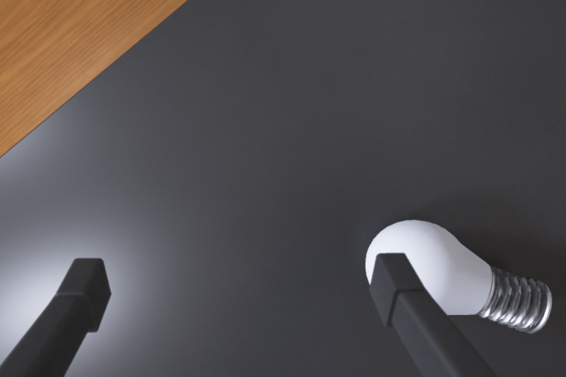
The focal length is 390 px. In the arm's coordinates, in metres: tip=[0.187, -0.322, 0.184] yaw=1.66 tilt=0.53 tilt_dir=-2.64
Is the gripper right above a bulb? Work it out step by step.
Bulb: pixel (464, 277)
Where the gripper would land: (286, 221)
Offset right in the image ≈ 0.084 m
Offset up in the image ≈ -0.019 m
Image right, in the arm's axes = (cos(yaw), sin(yaw)) = (cos(1.66), sin(1.66)) = (-0.089, 0.996)
Image up, in the arm's axes = (-sin(yaw), cos(yaw)) = (-0.996, -0.089)
Move = offset right · image right + offset up · image up = 0.084 · (-0.089, 0.996) + (-0.019) · (-0.996, -0.089) = (0.011, 0.085) m
New position = tip + move = (0.187, -0.322) + (0.011, 0.085) = (0.198, -0.237) m
Distance to move = √(0.011² + 0.085²) = 0.086 m
Lined up (within 0.02 m)? 0.086 ≥ 0.02, so no
